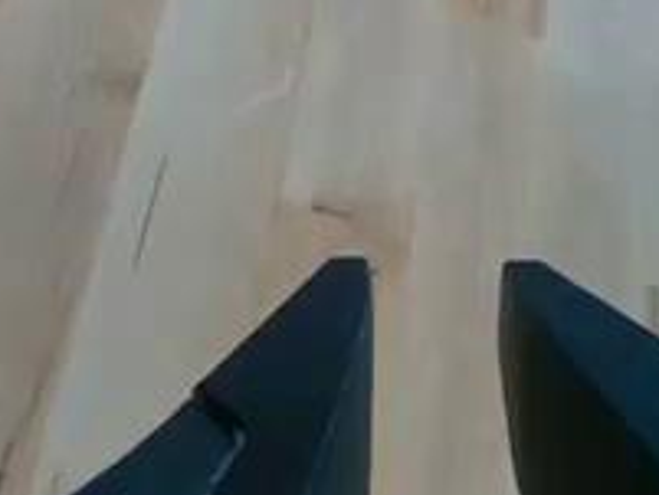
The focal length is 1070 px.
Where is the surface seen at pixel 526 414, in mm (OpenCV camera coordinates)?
(18, 15, 98)

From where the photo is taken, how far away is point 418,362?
30.8 cm

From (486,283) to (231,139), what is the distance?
0.089 metres

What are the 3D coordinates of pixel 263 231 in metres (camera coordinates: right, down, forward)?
(-0.018, -0.005, 0.302)

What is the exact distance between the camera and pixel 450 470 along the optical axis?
11.88 inches

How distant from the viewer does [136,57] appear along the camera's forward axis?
303 millimetres

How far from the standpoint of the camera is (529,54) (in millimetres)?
369

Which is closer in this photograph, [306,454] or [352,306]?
[306,454]

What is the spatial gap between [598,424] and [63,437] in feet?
0.660

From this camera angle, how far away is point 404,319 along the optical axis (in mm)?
311

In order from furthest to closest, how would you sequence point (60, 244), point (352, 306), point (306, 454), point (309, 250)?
point (309, 250), point (60, 244), point (352, 306), point (306, 454)

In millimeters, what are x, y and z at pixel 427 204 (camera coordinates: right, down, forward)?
(30, -14, 329)

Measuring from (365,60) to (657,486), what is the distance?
0.909 ft

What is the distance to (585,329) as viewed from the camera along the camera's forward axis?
0.295 feet

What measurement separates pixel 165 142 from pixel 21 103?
4.0cm

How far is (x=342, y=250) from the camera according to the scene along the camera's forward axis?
0.311 meters

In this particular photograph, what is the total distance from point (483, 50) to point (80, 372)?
17.6 cm

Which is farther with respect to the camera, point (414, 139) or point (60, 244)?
point (414, 139)

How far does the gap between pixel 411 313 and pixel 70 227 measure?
10.0 centimetres

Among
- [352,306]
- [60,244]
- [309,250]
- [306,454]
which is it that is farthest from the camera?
[309,250]

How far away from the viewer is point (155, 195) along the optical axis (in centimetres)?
29.2

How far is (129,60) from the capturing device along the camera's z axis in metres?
0.302

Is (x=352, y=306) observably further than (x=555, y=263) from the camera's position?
No
